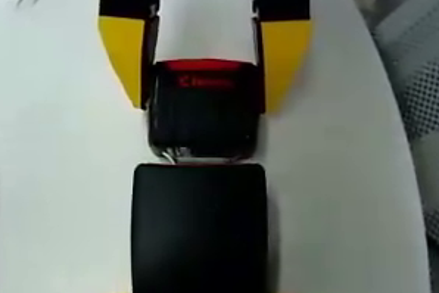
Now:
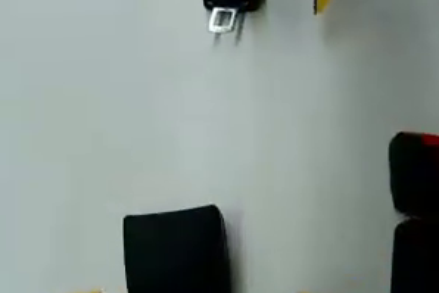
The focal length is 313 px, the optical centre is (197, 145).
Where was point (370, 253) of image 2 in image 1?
[123, 214]
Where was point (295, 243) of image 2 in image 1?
[41, 202]
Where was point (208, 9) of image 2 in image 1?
out of view
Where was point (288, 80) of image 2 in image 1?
[67, 32]
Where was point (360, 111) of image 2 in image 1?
hidden
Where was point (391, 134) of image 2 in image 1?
hidden
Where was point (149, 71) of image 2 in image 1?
out of view
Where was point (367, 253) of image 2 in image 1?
[119, 214]
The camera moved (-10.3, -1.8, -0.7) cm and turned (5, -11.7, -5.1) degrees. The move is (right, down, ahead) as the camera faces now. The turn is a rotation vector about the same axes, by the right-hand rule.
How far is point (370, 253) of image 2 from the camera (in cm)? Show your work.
Match in image 1: (123, 214)
Lens distortion: too large to triangulate
Depth by eye ≈ 14.5 cm
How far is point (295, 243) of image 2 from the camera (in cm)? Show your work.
Match in image 1: (41, 202)
Lens distortion: too large to triangulate
Depth by eye ≈ 15.7 cm
